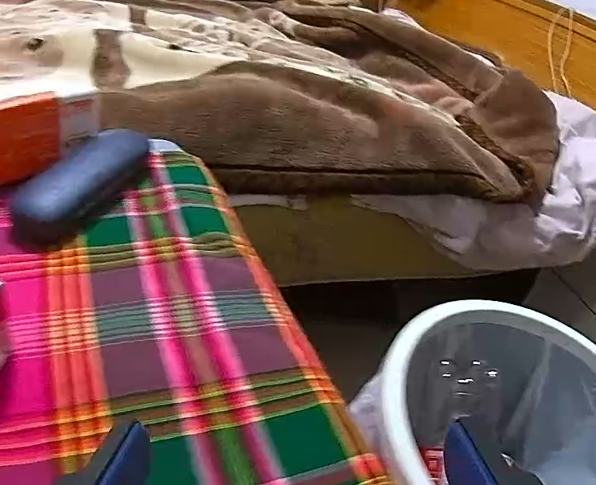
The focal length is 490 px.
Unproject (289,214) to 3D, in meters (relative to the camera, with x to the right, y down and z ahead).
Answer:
(-0.013, -0.040, 0.703)

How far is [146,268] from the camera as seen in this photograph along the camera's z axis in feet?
1.025

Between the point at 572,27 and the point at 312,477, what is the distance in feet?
4.953

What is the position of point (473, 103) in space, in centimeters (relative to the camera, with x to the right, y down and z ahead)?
(40.0, -32.6, 104.4)

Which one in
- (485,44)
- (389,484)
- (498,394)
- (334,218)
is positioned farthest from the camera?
(485,44)

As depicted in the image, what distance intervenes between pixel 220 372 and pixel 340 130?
52.6 centimetres

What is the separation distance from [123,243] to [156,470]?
0.176 meters

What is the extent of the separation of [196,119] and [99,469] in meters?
0.596

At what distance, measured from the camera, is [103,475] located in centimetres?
8.4

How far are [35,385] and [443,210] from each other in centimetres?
65.5

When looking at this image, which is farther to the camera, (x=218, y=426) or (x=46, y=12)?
(x=46, y=12)

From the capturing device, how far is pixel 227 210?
398 mm

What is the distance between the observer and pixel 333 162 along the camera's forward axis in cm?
70.1

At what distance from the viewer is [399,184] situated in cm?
72.5

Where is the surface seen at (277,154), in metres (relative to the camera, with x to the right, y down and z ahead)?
(-0.029, -0.122, 0.675)

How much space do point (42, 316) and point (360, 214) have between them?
54.9cm

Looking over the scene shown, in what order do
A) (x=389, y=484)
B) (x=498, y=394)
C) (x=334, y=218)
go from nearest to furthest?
(x=389, y=484)
(x=498, y=394)
(x=334, y=218)

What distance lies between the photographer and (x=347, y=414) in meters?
0.255

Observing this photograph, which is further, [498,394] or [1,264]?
[498,394]

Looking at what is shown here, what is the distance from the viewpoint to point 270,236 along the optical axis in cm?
70.7

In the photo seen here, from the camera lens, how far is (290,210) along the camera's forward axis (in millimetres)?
701

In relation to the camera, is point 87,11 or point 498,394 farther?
point 87,11

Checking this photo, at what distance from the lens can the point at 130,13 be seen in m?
1.294
